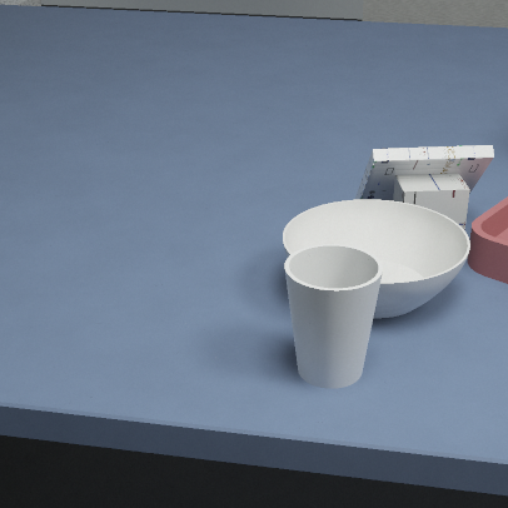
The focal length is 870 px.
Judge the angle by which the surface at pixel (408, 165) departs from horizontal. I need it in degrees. about 49 deg
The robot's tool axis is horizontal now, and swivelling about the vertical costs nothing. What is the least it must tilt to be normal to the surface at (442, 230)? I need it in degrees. about 22 deg
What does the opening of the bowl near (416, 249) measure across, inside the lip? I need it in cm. about 14.7 centimeters
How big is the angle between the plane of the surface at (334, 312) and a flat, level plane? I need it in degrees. about 83 deg
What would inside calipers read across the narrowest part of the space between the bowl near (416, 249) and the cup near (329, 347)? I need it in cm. about 1.6 centimeters
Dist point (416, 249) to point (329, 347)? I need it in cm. about 20.1 centimeters
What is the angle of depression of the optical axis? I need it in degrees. about 27 deg
